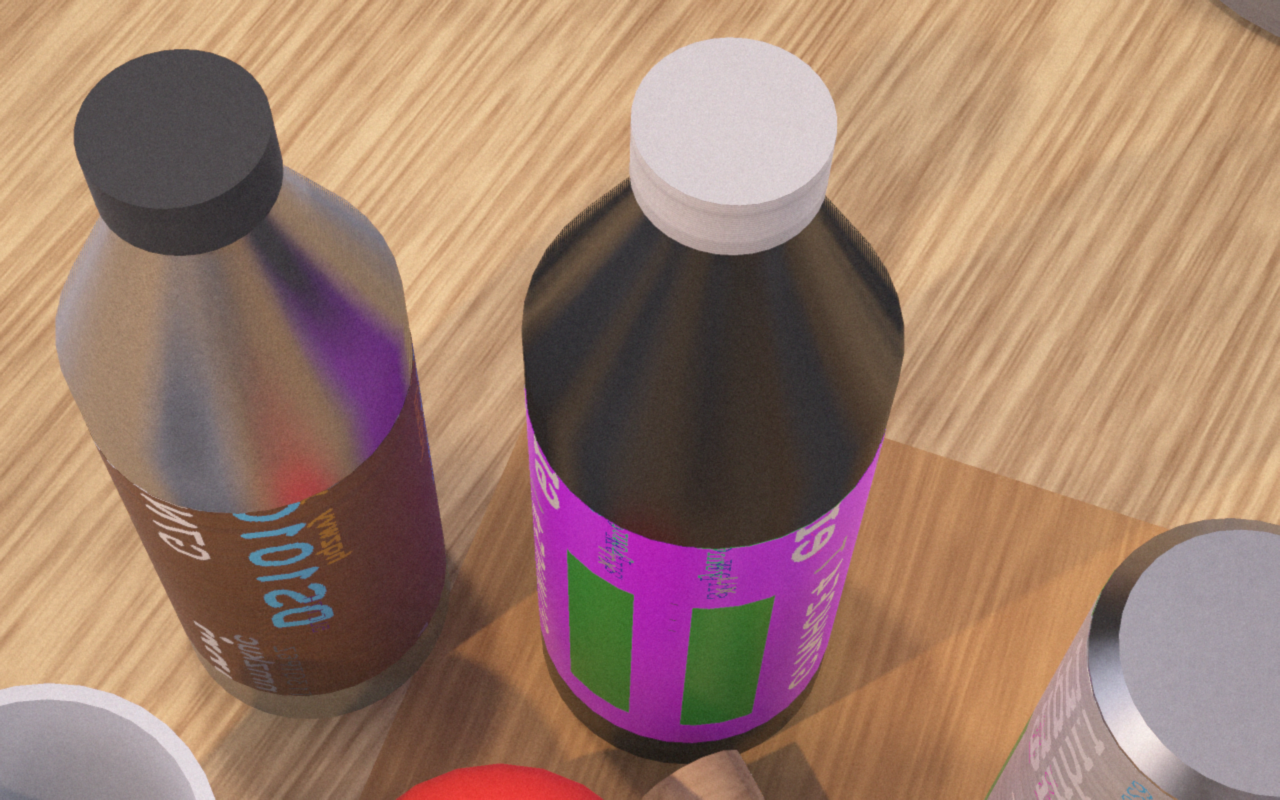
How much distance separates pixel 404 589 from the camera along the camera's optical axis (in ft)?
1.367

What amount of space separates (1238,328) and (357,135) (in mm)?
232

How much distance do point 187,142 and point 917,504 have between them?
0.229 meters

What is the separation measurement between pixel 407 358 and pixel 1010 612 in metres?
0.174

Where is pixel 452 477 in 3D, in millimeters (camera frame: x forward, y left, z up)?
(479, 45, -19)

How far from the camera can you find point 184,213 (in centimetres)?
30.0

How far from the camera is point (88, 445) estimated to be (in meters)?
0.481

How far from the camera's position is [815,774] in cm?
44.6

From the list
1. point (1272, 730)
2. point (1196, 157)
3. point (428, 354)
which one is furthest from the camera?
point (1196, 157)

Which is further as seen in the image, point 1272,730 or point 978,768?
point 978,768

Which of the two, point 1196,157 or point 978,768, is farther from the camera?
point 1196,157

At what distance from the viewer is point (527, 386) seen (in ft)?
1.131

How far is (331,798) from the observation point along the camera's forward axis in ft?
1.447

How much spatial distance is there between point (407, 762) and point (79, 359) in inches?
5.64

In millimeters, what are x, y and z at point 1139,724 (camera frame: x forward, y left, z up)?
(312, -78, -51)

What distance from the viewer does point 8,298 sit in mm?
501

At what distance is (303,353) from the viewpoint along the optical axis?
1.091 feet
